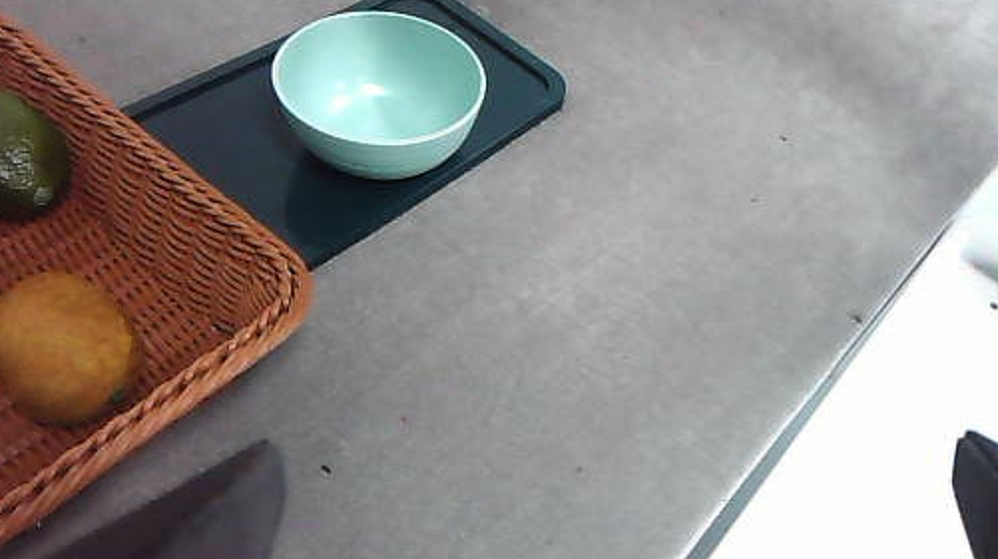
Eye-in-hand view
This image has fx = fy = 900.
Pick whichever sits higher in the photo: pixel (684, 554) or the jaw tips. The jaw tips
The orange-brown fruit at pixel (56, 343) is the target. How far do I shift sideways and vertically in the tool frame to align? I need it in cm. Left: 24.4cm, then down: 10.6cm
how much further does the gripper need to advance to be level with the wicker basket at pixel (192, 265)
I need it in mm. 319mm
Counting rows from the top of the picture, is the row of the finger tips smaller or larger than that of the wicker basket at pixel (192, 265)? Larger
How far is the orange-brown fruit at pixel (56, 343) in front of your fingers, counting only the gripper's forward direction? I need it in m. 0.246m
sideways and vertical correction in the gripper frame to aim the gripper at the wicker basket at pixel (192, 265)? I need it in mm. Left: 217mm, then down: 99mm
